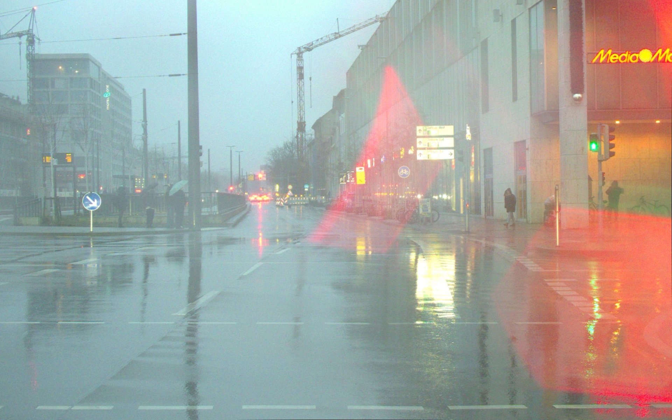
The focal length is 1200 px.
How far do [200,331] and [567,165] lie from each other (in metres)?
40.1

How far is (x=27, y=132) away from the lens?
38.8m

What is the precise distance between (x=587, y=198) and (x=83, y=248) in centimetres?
1871

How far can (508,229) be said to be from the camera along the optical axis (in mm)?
56612

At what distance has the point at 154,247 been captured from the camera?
39.7 m

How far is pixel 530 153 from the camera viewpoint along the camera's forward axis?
56.3 metres

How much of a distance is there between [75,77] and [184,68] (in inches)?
140

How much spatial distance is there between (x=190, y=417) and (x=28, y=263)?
106 feet

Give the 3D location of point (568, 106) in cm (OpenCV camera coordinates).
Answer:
(946, -396, 4836)

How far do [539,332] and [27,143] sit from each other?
2345 cm

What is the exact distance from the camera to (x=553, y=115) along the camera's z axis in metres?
50.7

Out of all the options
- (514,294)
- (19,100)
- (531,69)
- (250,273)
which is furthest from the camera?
(514,294)

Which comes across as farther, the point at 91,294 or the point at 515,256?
the point at 515,256

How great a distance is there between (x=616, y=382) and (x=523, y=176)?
4543 cm

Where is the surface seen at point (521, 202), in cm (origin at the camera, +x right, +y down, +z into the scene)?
(767, -13, 4898)

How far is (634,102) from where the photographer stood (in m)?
48.3

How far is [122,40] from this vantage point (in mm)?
39264

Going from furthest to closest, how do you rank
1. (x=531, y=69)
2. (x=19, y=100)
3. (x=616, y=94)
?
(x=531, y=69) > (x=616, y=94) > (x=19, y=100)

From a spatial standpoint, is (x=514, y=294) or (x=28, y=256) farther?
(x=514, y=294)

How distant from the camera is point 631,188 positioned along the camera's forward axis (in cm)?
5093

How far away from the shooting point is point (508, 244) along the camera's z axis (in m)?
56.7

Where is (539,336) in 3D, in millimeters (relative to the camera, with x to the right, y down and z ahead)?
(8746, 5500, 50871)

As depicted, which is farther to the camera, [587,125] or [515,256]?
[515,256]
